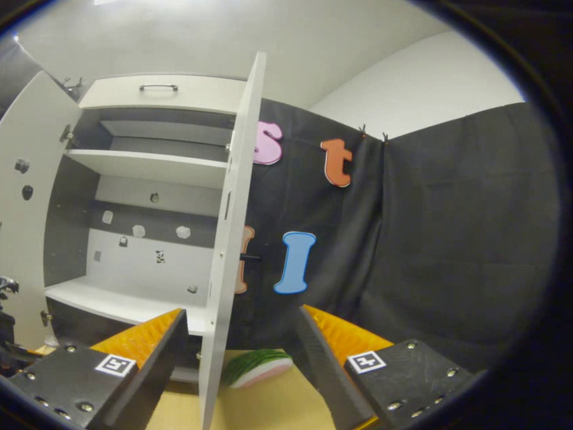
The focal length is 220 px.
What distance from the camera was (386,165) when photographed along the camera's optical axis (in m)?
0.984

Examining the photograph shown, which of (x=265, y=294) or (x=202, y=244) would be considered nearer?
(x=202, y=244)

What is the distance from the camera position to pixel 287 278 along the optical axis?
84.7 centimetres

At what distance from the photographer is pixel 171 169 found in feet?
1.561

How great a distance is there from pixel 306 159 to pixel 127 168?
0.665 m

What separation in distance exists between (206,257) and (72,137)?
59.6cm

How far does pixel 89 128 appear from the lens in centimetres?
37.2

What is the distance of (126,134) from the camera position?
52.4cm

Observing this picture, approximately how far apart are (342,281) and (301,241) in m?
0.287

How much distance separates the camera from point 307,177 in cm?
85.9

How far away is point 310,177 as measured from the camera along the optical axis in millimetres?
862

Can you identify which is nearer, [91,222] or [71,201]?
[71,201]

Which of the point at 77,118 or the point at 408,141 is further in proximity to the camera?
the point at 408,141

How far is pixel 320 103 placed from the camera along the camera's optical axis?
183.2 cm

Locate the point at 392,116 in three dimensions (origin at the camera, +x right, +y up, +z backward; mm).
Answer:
(679, 661, -1070)

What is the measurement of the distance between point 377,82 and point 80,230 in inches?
75.38

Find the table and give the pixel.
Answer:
[273, 411]

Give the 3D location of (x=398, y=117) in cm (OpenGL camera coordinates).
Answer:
(69.7, 63.8, -102.9)
